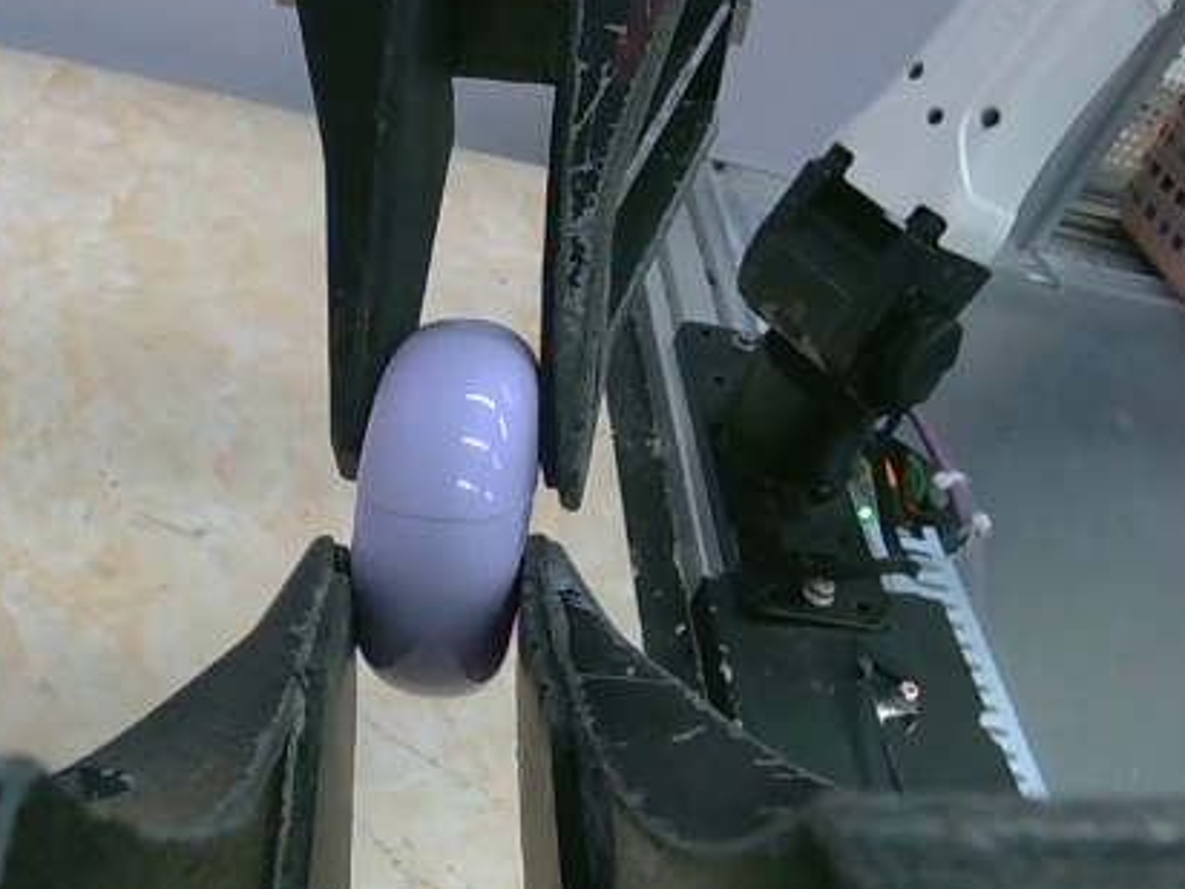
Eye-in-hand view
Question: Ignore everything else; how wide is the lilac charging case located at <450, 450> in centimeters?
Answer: roughly 2.0 centimetres

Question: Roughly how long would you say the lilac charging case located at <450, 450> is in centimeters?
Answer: roughly 4.5 centimetres

